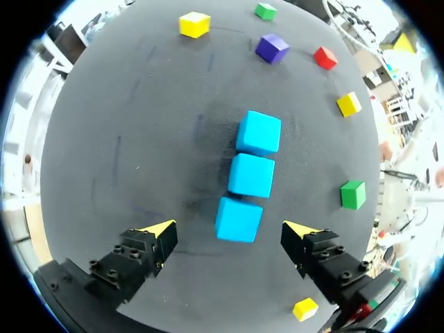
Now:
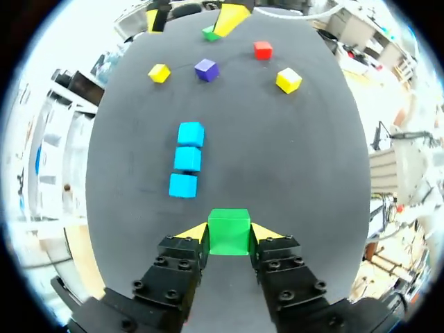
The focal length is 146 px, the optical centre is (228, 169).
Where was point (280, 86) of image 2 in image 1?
[340, 106]
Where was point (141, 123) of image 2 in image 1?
[148, 87]
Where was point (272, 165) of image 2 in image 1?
[330, 194]
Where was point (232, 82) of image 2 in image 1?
[298, 79]
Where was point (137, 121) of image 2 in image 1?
[140, 83]
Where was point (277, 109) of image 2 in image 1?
[338, 131]
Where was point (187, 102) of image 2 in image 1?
[239, 78]
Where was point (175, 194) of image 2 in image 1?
[231, 239]
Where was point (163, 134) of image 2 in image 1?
[191, 116]
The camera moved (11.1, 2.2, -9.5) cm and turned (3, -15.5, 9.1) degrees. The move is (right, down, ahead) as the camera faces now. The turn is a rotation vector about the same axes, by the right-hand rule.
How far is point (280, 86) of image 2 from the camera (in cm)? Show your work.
In image 1: (340, 106)
Lens distortion: too large to triangulate
Depth by eye: about 21.7 cm
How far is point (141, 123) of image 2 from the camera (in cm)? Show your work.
In image 1: (148, 87)
Lens distortion: too large to triangulate
Depth by eye: about 24.9 cm
